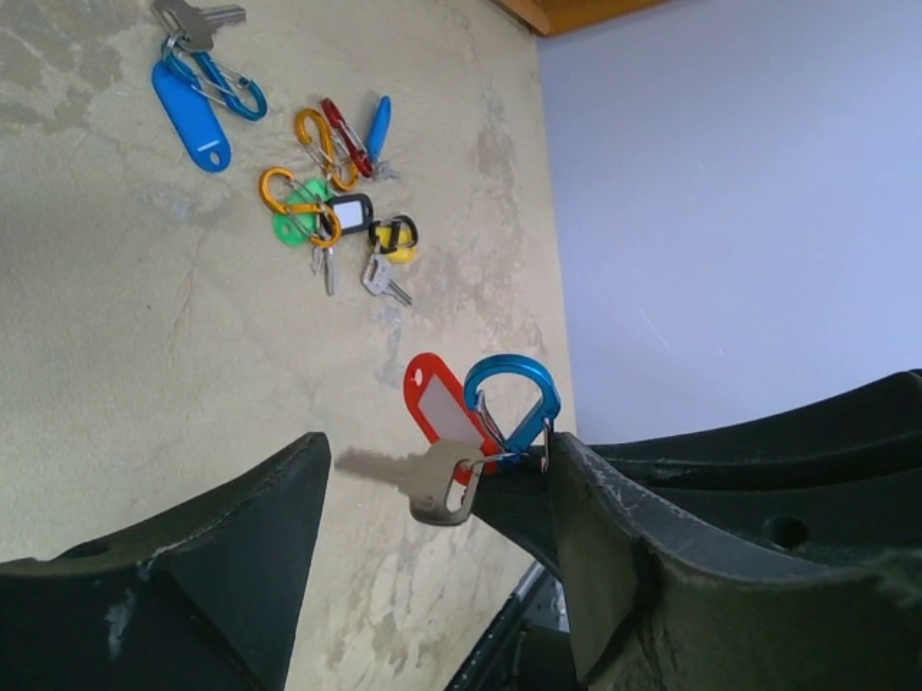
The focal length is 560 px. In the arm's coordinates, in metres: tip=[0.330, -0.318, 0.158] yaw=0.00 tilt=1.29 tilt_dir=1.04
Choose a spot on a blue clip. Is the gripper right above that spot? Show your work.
Blue clip: at (216, 72)
Where the gripper would land: (122, 439)
Gap right in the picture: about 0.019 m
Gap up in the picture: about 0.165 m
Picture right, in the arm's axes = (cos(yaw), sin(yaw)) = (cos(0.00), sin(0.00)) = (1.000, 0.000)
Picture up, in the arm's axes = (-sin(yaw), cos(yaw)) = (0.000, 1.000)
Move = gap right * picture right + gap up * picture up = 0.019 * (1.000, 0.000) + 0.165 * (0.000, 1.000) = (0.019, 0.165) m
New position = tip + move = (0.330, -0.318) + (0.019, 0.165) = (0.349, -0.153) m
Length of the move = sqrt(0.019^2 + 0.165^2) = 0.166 m
Lined up (within 0.02 m)? 0.166 >= 0.02, so no
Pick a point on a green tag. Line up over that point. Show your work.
Green tag: at (314, 193)
Where the gripper would land: (122, 439)
Gap right in the picture: about 0.084 m
Gap up in the picture: about 0.132 m
Picture right, in the arm's axes = (cos(yaw), sin(yaw)) = (cos(0.00), sin(0.00)) = (1.000, 0.000)
Picture up, in the arm's axes = (-sin(yaw), cos(yaw)) = (0.000, 1.000)
Move = gap right * picture right + gap up * picture up = 0.084 * (1.000, 0.000) + 0.132 * (0.000, 1.000) = (0.084, 0.132) m
New position = tip + move = (0.330, -0.318) + (0.084, 0.132) = (0.414, -0.186) m
Length of the move = sqrt(0.084^2 + 0.132^2) = 0.156 m
Already lined up (within 0.02 m)? 0.156 >= 0.02, so no
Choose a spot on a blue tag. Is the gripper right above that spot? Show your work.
Blue tag: at (190, 111)
Where the gripper would land: (122, 439)
Gap right in the picture: about 0.012 m
Gap up in the picture: about 0.143 m
Picture right, in the arm's axes = (cos(yaw), sin(yaw)) = (cos(0.00), sin(0.00)) = (1.000, 0.000)
Picture up, in the arm's axes = (-sin(yaw), cos(yaw)) = (0.000, 1.000)
Move = gap right * picture right + gap up * picture up = 0.012 * (1.000, 0.000) + 0.143 * (0.000, 1.000) = (0.012, 0.143) m
New position = tip + move = (0.330, -0.318) + (0.012, 0.143) = (0.342, -0.175) m
Length of the move = sqrt(0.012^2 + 0.143^2) = 0.144 m
Lined up (within 0.02 m)? 0.144 >= 0.02, so no
